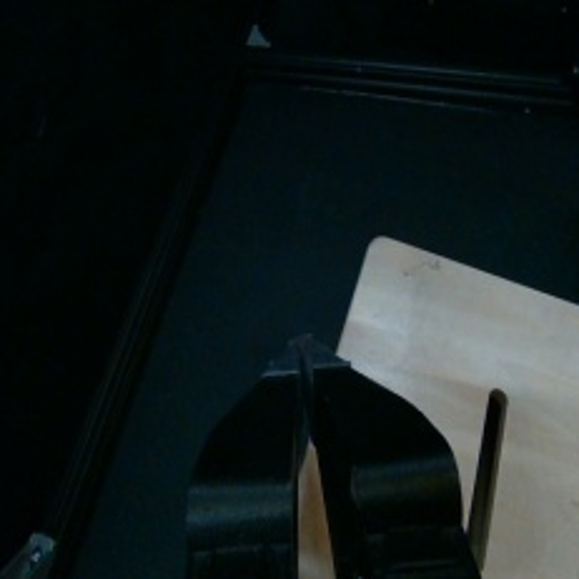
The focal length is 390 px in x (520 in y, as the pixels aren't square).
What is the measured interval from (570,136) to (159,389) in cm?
43.4

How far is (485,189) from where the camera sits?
0.37 metres

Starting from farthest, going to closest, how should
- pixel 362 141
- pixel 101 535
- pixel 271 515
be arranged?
pixel 362 141
pixel 101 535
pixel 271 515

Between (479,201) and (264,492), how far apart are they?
363mm

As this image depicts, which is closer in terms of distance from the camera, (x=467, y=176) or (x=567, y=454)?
(x=567, y=454)

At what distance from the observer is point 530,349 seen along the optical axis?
19.9cm

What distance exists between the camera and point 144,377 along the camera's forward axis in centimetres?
35.1

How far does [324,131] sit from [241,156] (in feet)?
0.30

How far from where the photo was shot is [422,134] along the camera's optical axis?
40.9 cm

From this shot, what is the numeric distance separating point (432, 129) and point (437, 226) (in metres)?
0.09

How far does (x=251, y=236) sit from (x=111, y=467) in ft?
0.65

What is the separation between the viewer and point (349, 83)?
1.473ft

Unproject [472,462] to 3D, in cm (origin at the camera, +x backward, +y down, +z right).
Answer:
(-18.2, 6.1, 8.6)

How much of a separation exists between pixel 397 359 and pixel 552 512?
84mm

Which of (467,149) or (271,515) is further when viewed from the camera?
(467,149)

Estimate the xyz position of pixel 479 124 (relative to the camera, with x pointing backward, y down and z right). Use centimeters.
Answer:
(-40.3, -12.9, 19.7)

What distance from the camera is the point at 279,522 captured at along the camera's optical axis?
70 millimetres

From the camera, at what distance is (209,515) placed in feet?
0.23

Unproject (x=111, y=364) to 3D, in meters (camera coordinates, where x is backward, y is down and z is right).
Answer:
(-0.358, 0.051, -0.162)

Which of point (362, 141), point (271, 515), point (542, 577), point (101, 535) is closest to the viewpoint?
point (271, 515)

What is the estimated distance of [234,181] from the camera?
41.8cm

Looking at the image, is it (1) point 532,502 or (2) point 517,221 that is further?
(2) point 517,221

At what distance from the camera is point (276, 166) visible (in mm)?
418
